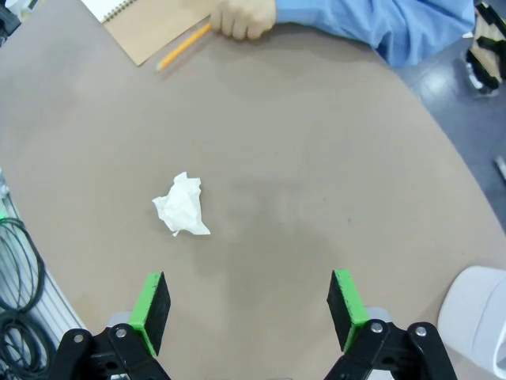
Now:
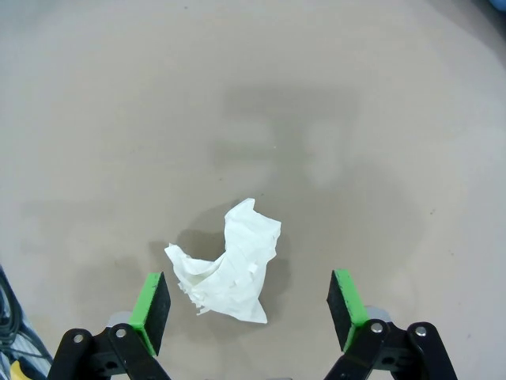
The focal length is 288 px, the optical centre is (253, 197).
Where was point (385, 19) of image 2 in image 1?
[225, 79]
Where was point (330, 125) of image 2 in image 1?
[210, 134]
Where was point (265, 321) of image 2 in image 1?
[208, 235]
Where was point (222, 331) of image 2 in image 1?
[190, 252]
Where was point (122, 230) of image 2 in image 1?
[129, 213]
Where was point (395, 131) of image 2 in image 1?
[241, 126]
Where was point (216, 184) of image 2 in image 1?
[169, 175]
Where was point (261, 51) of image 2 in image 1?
[174, 114]
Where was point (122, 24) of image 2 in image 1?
[110, 117]
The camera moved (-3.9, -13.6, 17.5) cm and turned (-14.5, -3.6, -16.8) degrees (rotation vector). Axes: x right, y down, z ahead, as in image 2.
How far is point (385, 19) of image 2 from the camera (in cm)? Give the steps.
In image 1: (225, 79)
Lens distortion: too large to triangulate
Estimated depth ≈ 14.4 cm
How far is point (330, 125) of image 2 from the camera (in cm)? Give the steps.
In image 1: (210, 134)
Lens distortion: small
With the camera's turn undone = (210, 134) rotated by (14.5, 3.6, 16.8) degrees = (258, 45)
Disparity in y = 45 - 125 = -80 px
Pixels from centre = 45 - 197 = -152 px
Depth = (focal length × move down - pixels from centre × move ahead) / disparity = (288 × (-13.6) - (-152) × 17.5) / (-80) = (-3916.8 - (-2660)) / (-80) = -1256.8 / (-80) = 15.7 cm
